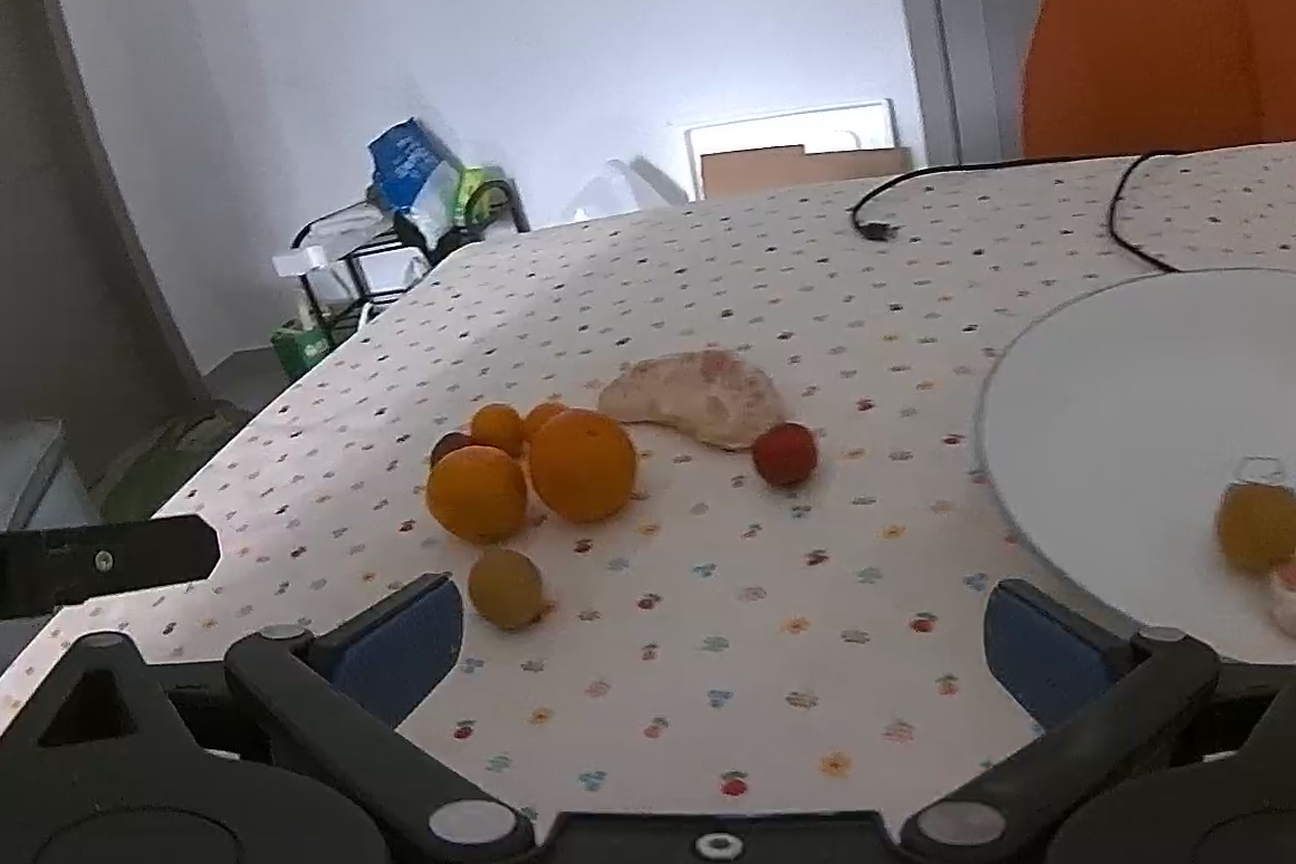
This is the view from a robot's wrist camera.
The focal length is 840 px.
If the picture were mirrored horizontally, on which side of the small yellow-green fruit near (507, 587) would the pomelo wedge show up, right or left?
left
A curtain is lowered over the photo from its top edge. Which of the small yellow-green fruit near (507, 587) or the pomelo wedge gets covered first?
the pomelo wedge
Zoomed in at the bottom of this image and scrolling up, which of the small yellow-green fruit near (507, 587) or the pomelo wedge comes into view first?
the small yellow-green fruit
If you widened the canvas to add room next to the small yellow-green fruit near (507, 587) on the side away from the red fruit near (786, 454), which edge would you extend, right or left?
left
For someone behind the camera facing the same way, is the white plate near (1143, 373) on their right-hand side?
yes
